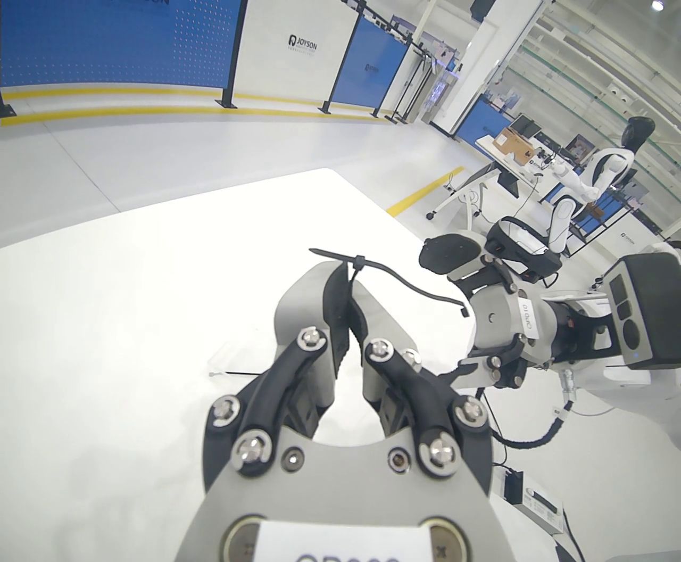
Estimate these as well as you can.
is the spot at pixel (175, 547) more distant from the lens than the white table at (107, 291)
no

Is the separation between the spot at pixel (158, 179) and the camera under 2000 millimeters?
yes

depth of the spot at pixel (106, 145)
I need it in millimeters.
1319 millimeters

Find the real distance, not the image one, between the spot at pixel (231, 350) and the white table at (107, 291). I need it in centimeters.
17.0 centimeters

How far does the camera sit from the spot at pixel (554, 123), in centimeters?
442.9 centimeters

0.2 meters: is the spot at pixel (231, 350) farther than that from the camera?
yes

